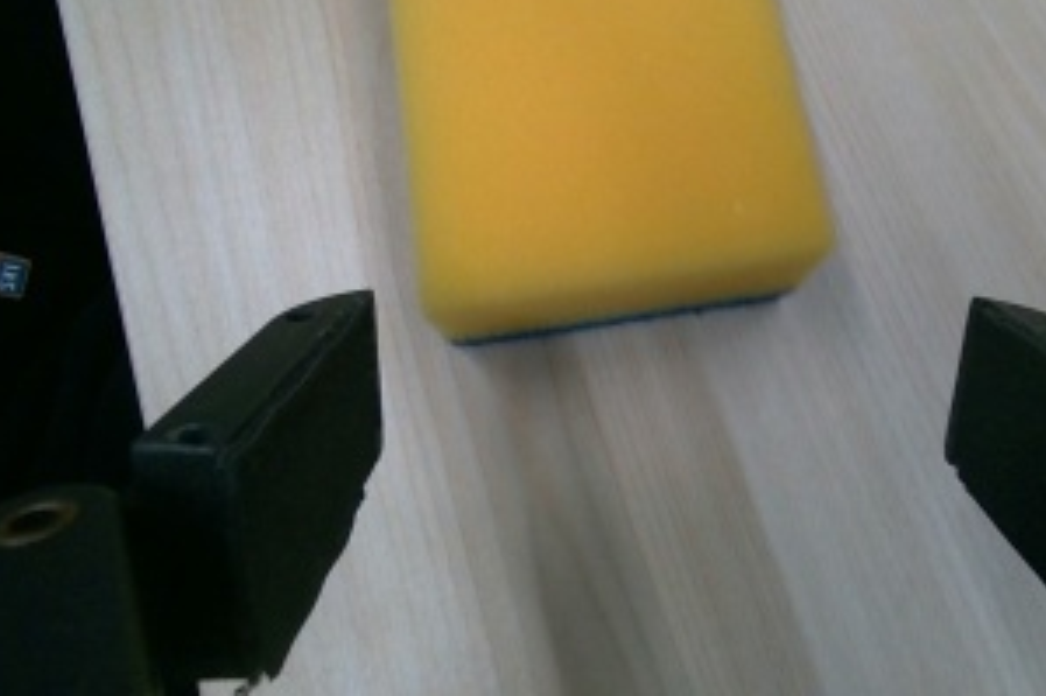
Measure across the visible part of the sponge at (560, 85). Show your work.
Actual span ≈ 6.8 cm
Endpoints: (403, 102), (790, 61)
Span in pixels = √((790 - 403)² + (102 - 61)²) = 389 px
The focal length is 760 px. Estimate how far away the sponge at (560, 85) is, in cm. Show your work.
Distance from the camera = focal length · actual span / span in pixels = 760 · 6.8 / 389 = 13.3 cm
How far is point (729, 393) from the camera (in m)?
0.153
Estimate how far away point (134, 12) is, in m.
0.172
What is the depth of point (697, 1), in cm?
13.6
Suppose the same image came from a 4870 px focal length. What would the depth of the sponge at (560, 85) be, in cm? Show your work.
Distance from the camera = focal length · actual span / span in pixels = 4870 · 6.8 / 389 = 85.1 cm
